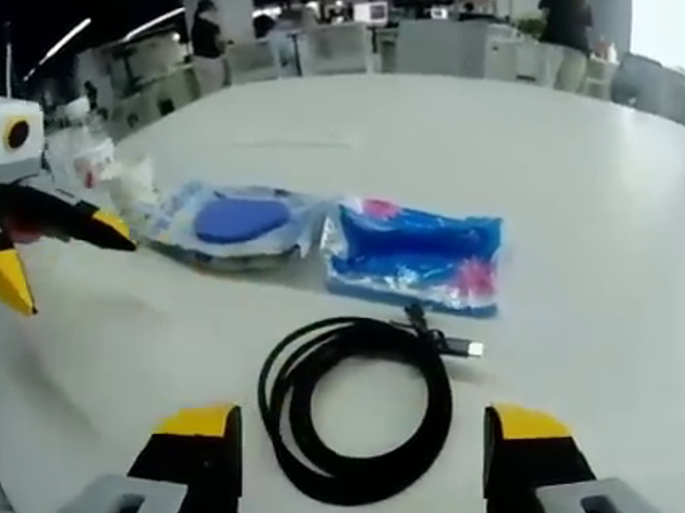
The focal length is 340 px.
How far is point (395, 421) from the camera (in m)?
0.172
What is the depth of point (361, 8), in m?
2.800
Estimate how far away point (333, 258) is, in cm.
26.1
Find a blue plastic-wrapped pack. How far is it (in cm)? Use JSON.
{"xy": [395, 254], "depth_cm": 26.2}
